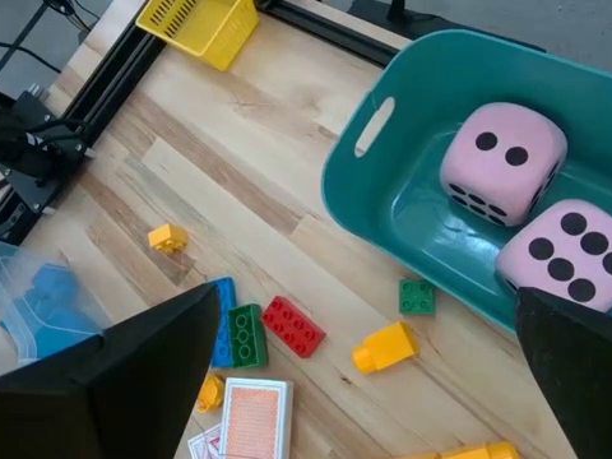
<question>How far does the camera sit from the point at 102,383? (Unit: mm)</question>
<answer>63 mm.</answer>
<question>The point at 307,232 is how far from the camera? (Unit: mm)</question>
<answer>468 mm.</answer>
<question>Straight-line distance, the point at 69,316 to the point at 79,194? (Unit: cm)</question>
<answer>21.5 cm.</answer>
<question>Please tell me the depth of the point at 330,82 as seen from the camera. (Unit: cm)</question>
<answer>50.9 cm.</answer>
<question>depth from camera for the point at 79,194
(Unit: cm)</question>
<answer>63.8 cm.</answer>
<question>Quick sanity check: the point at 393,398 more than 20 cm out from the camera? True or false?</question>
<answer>True.</answer>
